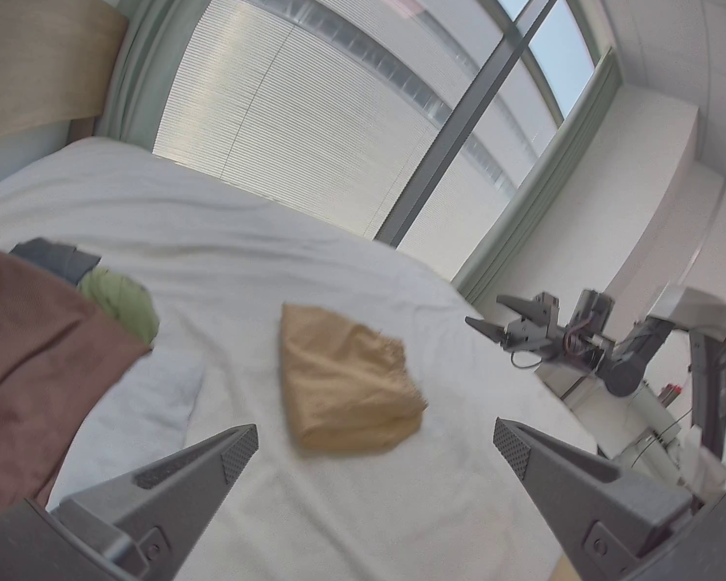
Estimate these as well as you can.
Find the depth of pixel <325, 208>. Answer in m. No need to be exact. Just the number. 1.38
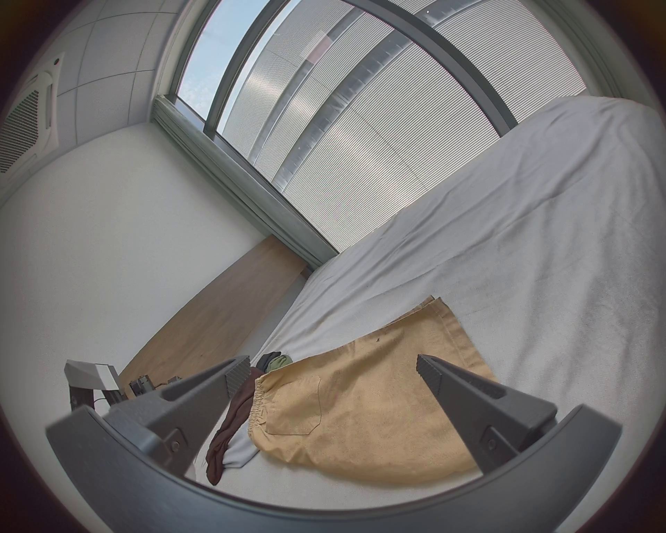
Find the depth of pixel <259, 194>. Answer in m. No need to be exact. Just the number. 1.21
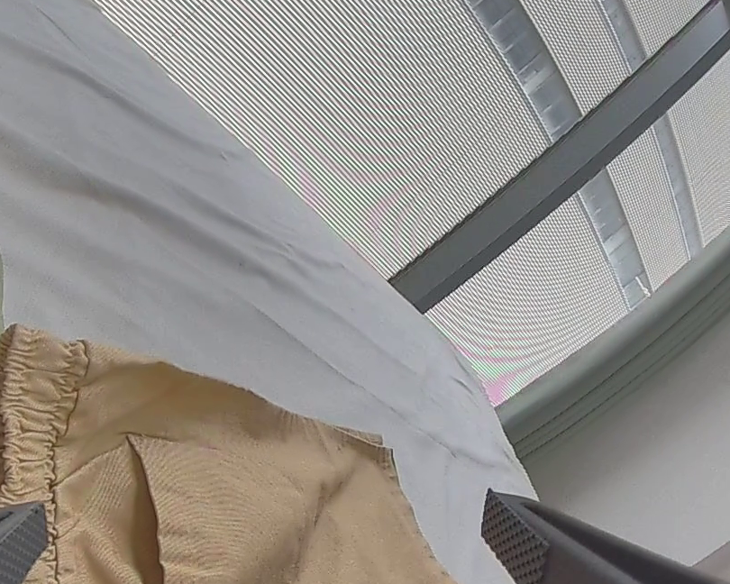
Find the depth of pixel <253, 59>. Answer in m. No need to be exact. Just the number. 1.07
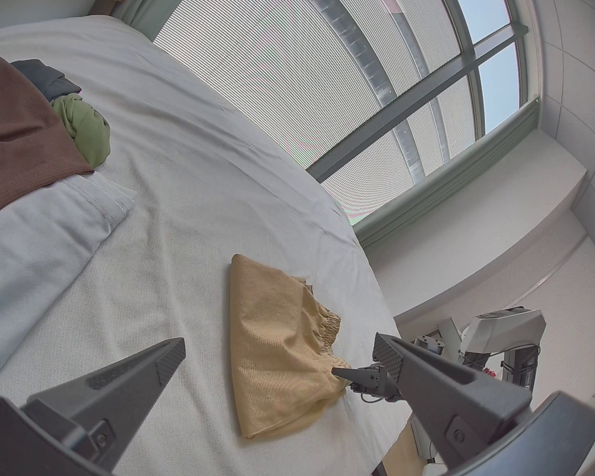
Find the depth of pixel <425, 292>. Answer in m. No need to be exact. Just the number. 1.72
